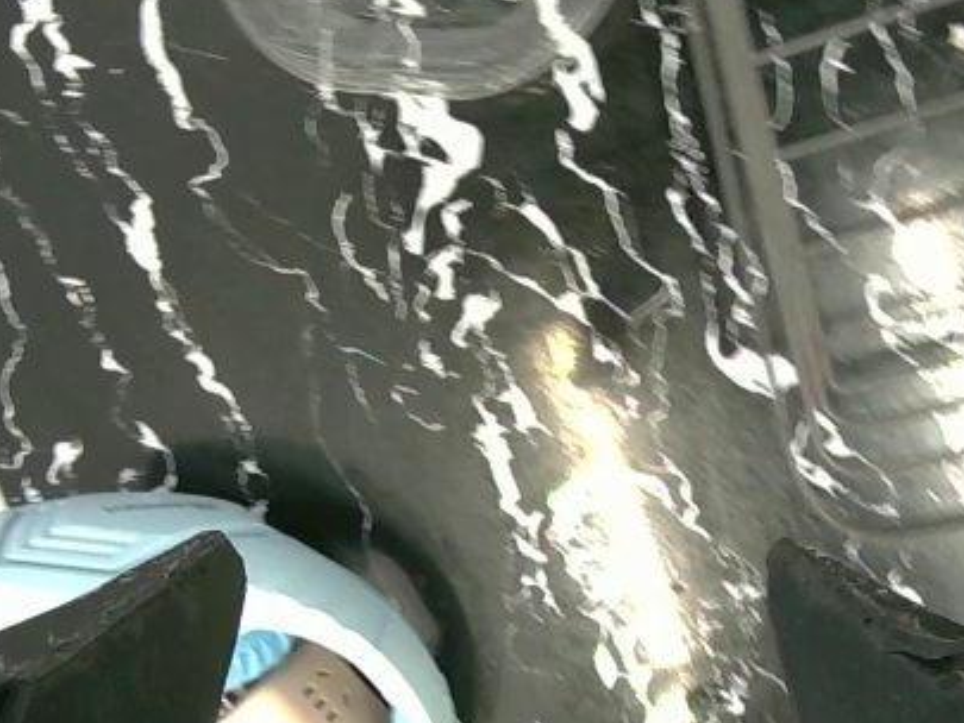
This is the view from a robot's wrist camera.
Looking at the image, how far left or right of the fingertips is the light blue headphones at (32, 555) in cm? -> 15.8 cm left
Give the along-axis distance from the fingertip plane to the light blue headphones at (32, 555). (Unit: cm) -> Approx. 8.2 cm
